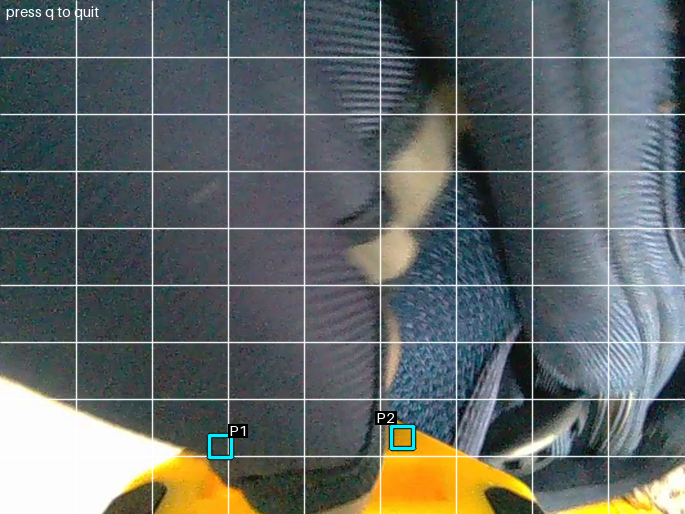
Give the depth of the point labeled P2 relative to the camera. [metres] 0.077 m
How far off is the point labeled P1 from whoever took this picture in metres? 0.059 m
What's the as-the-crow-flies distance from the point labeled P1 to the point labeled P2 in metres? 0.030 m
